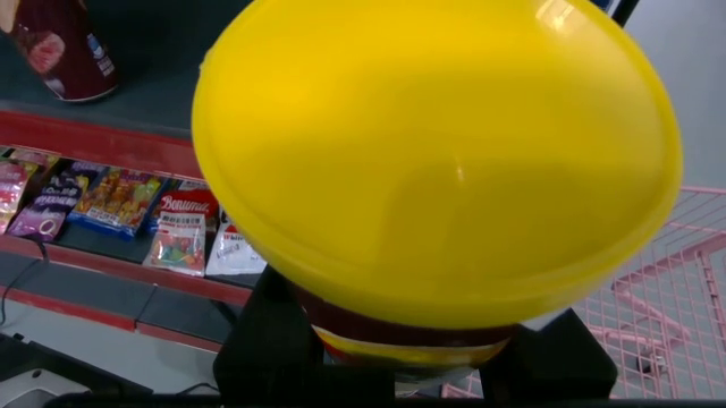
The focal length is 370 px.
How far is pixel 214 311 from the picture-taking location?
1081 mm

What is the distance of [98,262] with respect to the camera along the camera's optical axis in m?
0.74

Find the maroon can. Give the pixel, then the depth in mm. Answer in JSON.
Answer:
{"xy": [57, 45], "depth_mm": 312}

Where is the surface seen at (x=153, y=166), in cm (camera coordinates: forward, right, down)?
(35.0, -19.6, -3.9)

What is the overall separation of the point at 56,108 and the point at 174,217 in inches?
15.35

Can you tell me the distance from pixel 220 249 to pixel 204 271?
0.167 feet

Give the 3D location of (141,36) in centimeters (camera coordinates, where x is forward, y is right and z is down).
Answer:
(42.6, -25.4, -19.7)

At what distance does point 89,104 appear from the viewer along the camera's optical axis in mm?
363

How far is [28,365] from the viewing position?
37.4cm

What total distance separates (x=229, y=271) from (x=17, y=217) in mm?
481

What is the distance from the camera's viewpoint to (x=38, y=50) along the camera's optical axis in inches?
12.04

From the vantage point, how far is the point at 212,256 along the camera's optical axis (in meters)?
0.71

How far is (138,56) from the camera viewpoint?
405 mm

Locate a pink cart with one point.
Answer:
(681, 306)

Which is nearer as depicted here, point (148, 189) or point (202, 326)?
point (148, 189)

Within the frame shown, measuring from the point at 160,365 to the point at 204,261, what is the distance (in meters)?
0.57

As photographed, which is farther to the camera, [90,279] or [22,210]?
[90,279]

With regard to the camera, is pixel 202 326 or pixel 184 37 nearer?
pixel 184 37

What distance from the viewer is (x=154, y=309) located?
1.08 metres
